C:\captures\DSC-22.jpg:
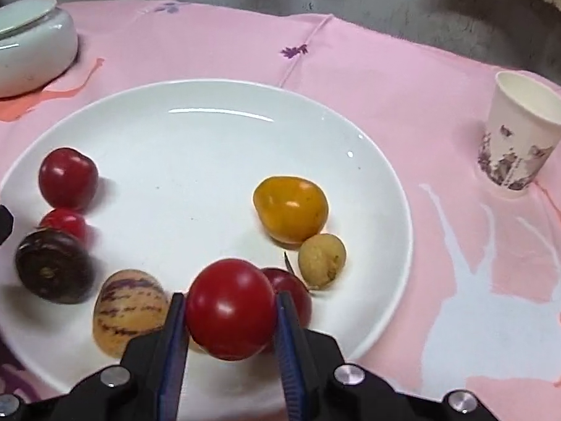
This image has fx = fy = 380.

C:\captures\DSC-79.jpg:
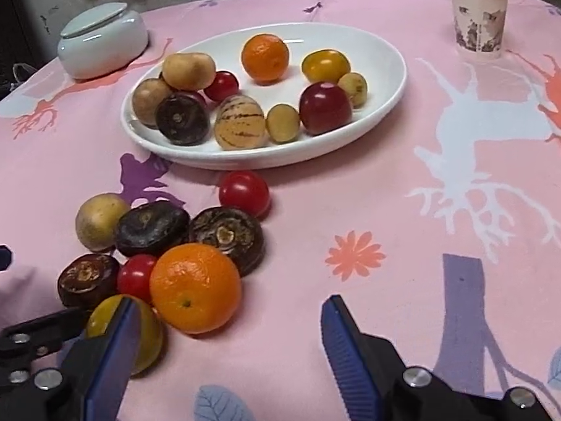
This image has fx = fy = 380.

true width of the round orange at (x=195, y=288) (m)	0.046
